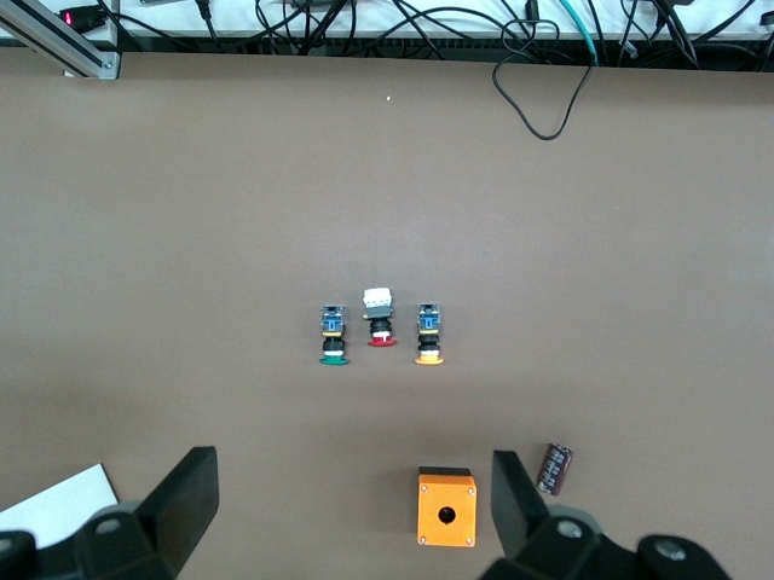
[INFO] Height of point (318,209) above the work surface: 0 mm
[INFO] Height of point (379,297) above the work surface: 27 mm
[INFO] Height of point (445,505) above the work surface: 64 mm
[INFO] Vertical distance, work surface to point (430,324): 36 mm
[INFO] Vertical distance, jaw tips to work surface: 491 mm
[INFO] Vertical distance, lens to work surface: 655 mm
